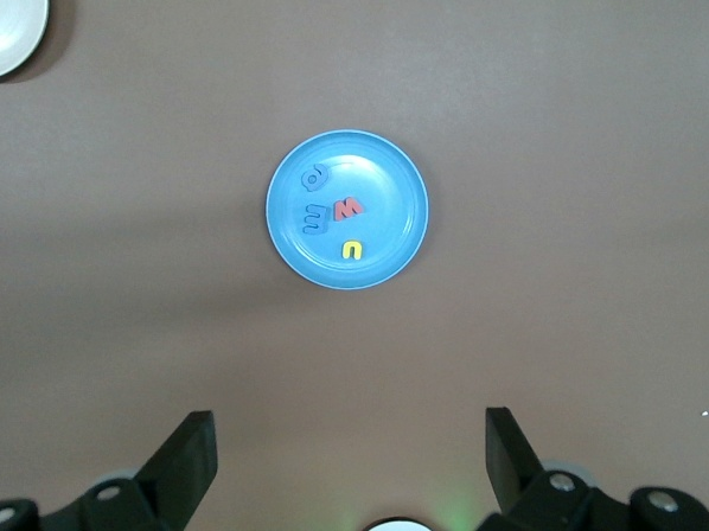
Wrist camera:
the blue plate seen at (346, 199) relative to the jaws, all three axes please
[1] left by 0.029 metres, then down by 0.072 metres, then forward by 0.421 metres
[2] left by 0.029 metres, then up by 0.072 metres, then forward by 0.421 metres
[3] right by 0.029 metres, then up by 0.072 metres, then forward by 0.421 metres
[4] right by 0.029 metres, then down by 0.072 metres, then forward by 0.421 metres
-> 2
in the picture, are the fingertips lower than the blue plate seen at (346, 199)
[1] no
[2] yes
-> 2
